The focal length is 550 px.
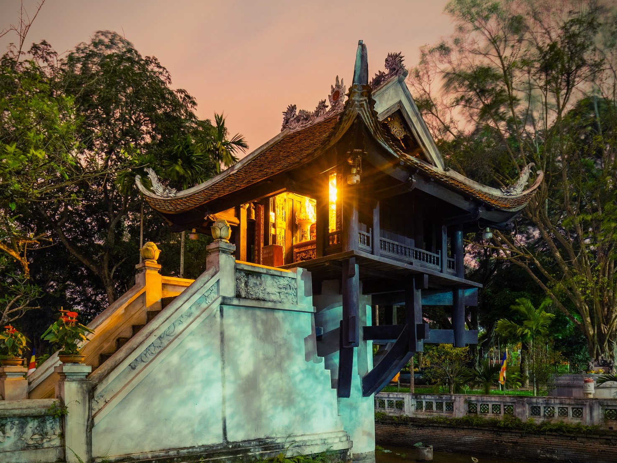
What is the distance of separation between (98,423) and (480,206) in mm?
8752

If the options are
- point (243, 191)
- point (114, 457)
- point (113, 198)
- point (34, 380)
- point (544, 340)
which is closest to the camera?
point (114, 457)

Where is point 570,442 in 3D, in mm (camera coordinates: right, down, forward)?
(6935, 5587, 14767)

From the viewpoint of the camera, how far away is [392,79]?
448 inches

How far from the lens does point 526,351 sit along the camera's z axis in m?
22.0

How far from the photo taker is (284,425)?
924 centimetres

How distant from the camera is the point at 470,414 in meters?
17.2

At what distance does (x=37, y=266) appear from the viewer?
2644 cm

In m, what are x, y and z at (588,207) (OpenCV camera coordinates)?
(9.98, -0.85, 20.10)

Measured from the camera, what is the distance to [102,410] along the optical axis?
6891mm

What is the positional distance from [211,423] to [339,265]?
361 centimetres

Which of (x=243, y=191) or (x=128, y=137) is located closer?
(x=243, y=191)

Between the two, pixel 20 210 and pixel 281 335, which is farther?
pixel 20 210

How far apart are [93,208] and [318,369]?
19.1 m

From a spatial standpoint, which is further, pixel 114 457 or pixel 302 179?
pixel 302 179

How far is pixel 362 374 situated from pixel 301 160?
4563 millimetres

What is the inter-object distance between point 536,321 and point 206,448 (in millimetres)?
16059

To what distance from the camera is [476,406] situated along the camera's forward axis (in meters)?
17.2

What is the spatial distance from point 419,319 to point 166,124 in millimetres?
17554

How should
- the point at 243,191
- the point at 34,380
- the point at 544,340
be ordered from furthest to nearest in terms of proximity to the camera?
1. the point at 544,340
2. the point at 243,191
3. the point at 34,380

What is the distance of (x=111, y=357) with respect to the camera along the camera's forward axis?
7.23 metres

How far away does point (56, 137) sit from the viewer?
9.56 m

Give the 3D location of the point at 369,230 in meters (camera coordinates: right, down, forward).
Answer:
(1.17, -0.03, 10.66)
